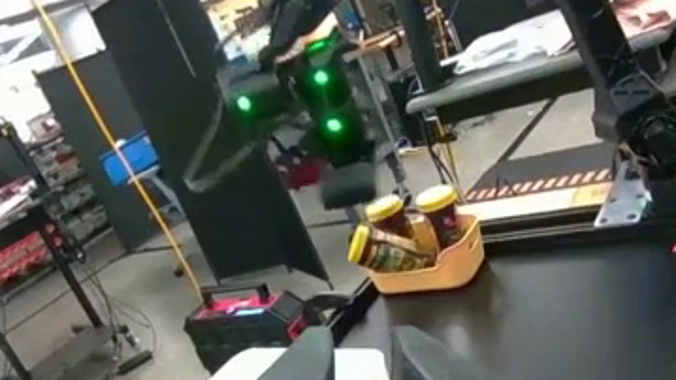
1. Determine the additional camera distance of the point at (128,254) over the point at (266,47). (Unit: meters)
4.64
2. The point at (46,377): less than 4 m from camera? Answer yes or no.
yes
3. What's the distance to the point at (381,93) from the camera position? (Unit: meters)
3.95
